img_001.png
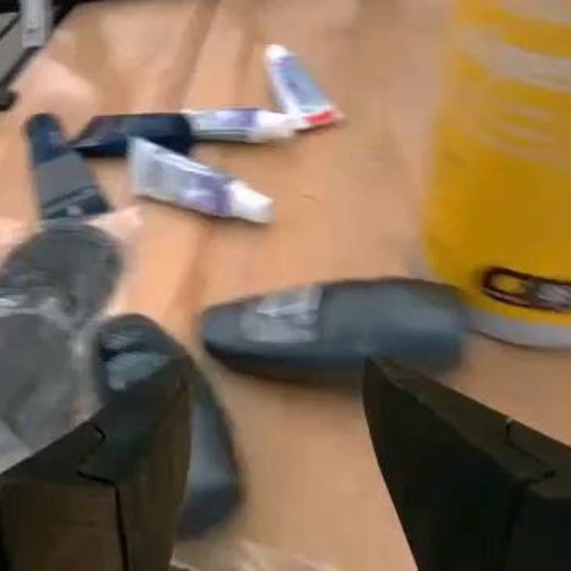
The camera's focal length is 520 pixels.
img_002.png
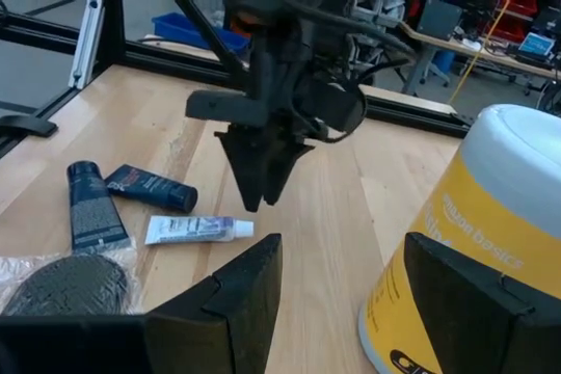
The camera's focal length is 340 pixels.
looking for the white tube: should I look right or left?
left
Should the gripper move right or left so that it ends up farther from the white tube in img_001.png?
right
